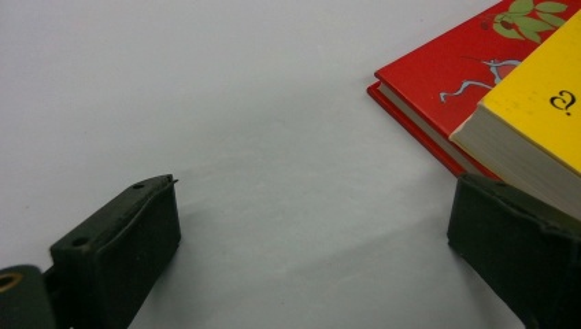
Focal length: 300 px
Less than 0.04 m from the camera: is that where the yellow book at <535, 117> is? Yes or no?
No.
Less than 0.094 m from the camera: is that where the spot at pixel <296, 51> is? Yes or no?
No.
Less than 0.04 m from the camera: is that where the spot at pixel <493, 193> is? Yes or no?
No.
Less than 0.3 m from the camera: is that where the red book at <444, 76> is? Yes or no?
Yes.
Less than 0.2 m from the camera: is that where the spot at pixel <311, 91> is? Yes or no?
Yes.
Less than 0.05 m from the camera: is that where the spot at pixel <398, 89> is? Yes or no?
No.
